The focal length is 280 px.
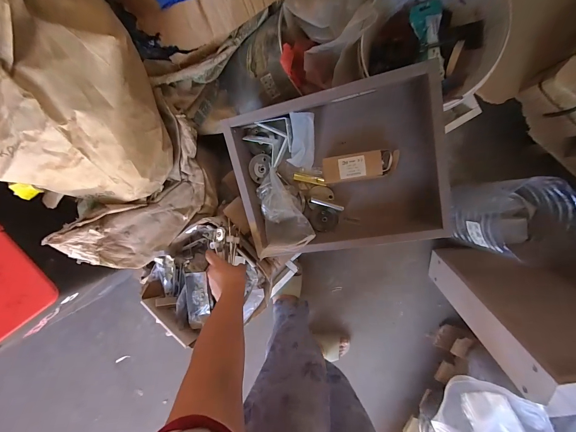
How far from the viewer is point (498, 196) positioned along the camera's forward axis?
0.77m

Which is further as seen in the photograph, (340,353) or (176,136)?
(340,353)

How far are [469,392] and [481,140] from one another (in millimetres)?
814

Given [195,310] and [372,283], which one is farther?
[372,283]

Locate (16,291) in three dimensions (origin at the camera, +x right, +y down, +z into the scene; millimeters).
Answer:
(-571, 159, 590)

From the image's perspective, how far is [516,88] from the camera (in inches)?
35.64

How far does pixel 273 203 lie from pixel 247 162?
106 mm

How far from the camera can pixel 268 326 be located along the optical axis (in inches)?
40.49

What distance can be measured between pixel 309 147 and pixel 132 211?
414 mm

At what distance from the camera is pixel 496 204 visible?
2.497ft

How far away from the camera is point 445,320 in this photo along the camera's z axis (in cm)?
104.6

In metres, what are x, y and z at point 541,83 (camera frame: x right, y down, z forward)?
(0.760, -0.398, 0.840)

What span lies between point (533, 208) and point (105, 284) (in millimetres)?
1307

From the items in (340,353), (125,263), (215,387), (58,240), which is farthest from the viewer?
(340,353)

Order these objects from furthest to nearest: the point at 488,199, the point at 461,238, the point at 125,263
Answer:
1. the point at 461,238
2. the point at 488,199
3. the point at 125,263

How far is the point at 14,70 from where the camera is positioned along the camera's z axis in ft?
1.23

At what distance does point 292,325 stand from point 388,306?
0.53 meters

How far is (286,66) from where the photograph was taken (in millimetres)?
537

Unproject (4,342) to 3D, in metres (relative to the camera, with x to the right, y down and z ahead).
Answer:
(-0.608, 0.272, 0.600)

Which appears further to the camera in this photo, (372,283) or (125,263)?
(372,283)

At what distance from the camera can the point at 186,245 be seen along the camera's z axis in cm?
71.1

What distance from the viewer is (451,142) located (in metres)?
1.06

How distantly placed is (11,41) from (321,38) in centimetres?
50.0
